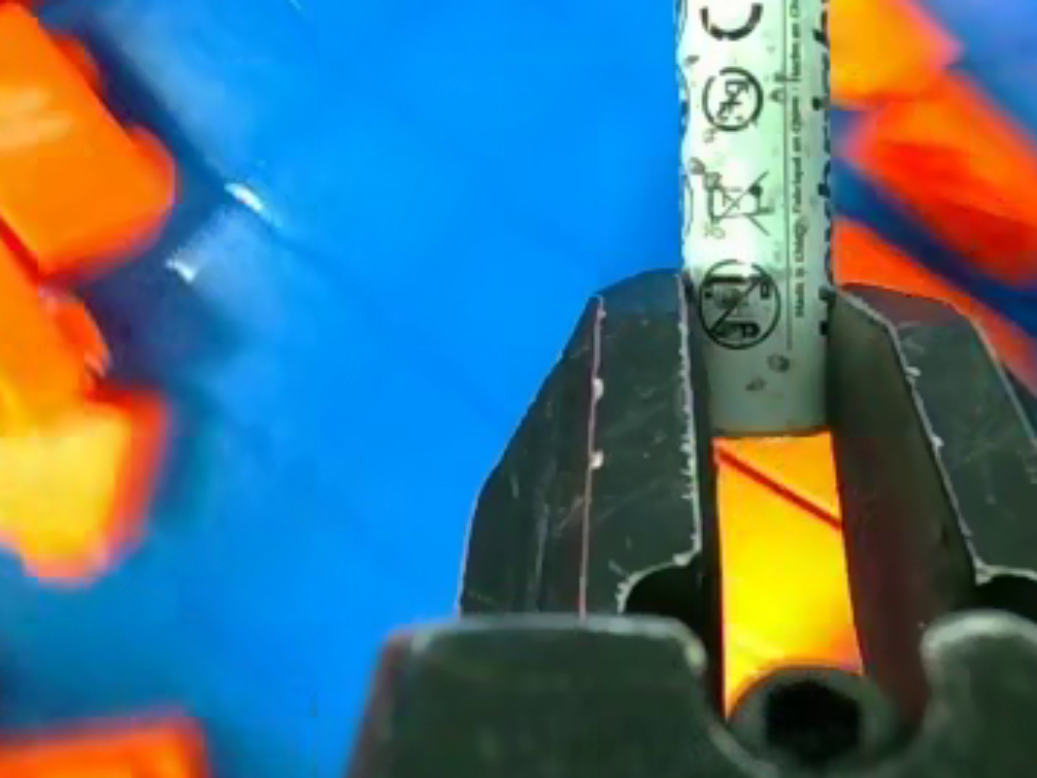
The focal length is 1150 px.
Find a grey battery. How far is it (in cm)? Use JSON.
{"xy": [750, 150], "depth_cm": 10.5}
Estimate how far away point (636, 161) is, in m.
0.167
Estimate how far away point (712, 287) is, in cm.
10.6
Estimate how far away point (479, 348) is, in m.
0.165
